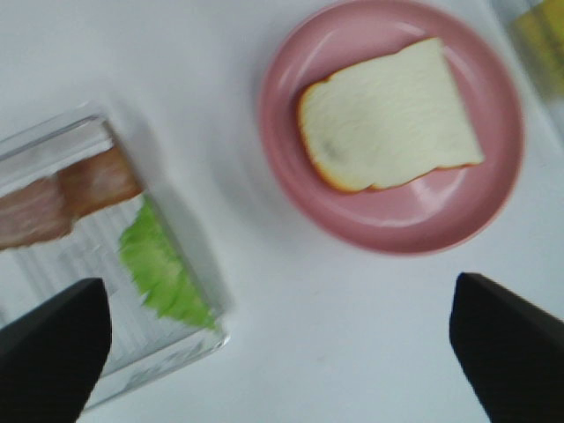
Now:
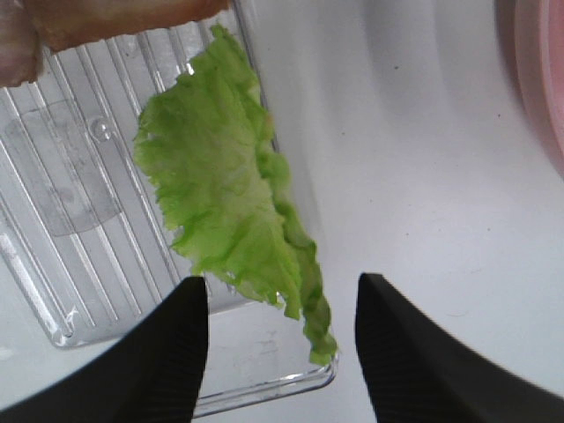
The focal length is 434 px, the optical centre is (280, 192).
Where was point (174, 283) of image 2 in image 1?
[151, 327]
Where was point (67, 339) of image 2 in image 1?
hidden
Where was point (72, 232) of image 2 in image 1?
hidden
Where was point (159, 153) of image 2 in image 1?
[130, 256]
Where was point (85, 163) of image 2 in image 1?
[94, 269]
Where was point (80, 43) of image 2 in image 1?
[89, 213]
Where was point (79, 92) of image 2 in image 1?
[91, 235]
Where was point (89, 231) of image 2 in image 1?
hidden
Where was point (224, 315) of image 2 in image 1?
[179, 344]
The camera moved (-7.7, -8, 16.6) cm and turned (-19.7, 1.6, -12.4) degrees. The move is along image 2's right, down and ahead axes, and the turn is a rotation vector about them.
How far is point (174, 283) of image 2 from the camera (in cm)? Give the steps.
In image 1: (151, 327)
Lens distortion: small
Without the rotation = (151, 327) rotated by (19.7, -1.6, 12.4) degrees = (133, 144)
Shift in y = 144 - 283 = -139 px
Pixels from centre = 144 - 192 = -48 px
Depth = (focal length · move down - pixels from centre · move ahead) / shift = (434 · (-8) - (-48) · 16.6) / (-139) = (-3472 - (-796.8)) / (-139) = -2675.2 / (-139) = 19.2 cm
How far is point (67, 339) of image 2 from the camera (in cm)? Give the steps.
In image 1: hidden, so can't triangulate
Estimated depth ≈ 20.2 cm
